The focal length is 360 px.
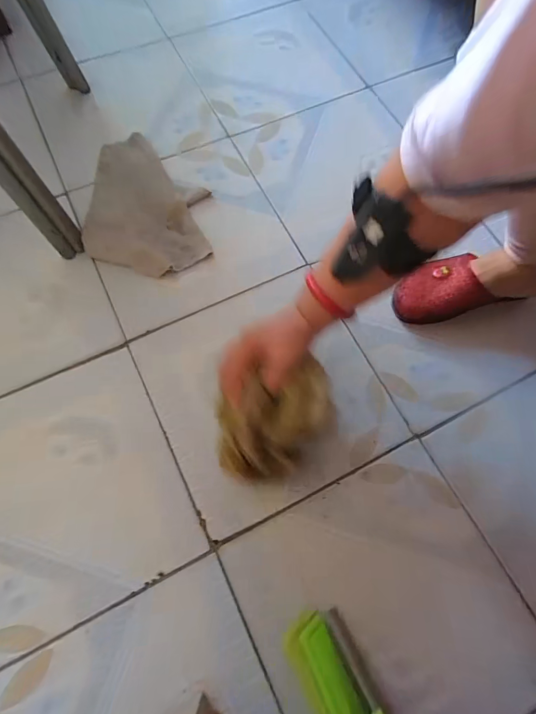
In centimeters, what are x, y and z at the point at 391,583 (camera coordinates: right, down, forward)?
(14.6, 26.9, 41.8)

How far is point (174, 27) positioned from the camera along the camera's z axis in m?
0.70

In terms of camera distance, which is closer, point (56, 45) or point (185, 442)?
point (185, 442)

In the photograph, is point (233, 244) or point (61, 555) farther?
point (233, 244)

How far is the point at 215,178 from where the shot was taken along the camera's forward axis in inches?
23.62

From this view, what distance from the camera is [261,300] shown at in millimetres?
541

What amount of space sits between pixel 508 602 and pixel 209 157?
0.76 metres

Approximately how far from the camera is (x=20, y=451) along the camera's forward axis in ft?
1.51

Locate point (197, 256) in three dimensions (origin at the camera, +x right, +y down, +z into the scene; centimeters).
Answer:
(-10.9, -15.2, 54.8)

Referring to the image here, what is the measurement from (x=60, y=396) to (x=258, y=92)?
63.5 centimetres

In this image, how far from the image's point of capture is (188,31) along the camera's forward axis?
0.70 m

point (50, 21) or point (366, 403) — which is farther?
point (50, 21)

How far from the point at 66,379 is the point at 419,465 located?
1.597 feet

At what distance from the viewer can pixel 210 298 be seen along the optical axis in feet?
1.76

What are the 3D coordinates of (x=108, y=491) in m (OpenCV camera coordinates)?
(-0.202, 0.171, 0.451)

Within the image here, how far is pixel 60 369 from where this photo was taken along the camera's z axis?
0.49 metres

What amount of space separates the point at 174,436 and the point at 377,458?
0.27 m

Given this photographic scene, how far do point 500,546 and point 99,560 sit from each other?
0.48m

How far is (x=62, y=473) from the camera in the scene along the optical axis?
0.46 m

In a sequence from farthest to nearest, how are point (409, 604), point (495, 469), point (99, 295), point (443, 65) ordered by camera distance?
1. point (443, 65)
2. point (99, 295)
3. point (495, 469)
4. point (409, 604)

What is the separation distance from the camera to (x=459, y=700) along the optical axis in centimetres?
37.6

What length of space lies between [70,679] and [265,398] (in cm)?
36.9

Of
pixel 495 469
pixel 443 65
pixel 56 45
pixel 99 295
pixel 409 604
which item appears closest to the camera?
pixel 409 604
